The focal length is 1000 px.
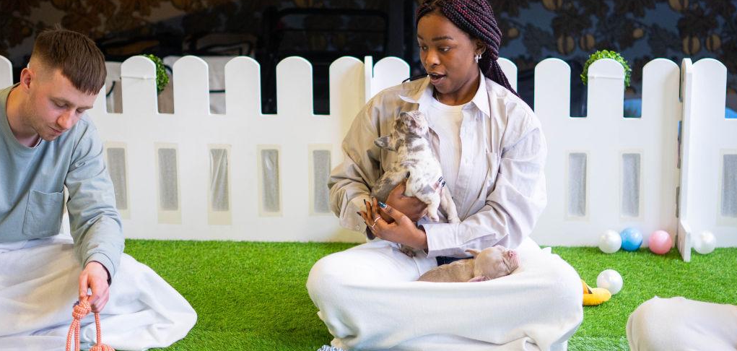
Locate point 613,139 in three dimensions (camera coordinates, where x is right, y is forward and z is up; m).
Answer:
(0.93, 3.76, 0.14)

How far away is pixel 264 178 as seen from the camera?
391 cm

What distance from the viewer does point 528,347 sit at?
2605mm

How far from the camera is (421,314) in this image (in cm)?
267

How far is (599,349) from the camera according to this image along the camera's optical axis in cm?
283

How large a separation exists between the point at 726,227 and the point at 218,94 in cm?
250

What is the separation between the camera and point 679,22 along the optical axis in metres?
5.68

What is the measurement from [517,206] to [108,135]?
5.95 ft

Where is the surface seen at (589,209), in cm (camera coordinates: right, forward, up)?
(85, 382, -13)

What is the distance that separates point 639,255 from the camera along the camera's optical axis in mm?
3704

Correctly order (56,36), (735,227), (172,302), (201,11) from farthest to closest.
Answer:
(201,11)
(735,227)
(172,302)
(56,36)

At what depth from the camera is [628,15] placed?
570 cm

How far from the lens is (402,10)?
4.44 meters

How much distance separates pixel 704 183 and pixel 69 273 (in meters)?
2.34

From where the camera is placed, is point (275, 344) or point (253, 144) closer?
point (275, 344)

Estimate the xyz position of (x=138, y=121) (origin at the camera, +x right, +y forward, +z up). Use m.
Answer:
(-0.89, 3.87, 0.21)

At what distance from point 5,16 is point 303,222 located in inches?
117

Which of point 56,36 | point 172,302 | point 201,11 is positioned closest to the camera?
point 56,36

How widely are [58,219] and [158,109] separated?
1.57 m

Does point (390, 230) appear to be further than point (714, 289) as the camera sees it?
No

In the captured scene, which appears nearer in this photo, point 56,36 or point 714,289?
point 56,36

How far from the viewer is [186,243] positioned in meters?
3.91

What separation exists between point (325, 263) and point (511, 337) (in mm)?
541
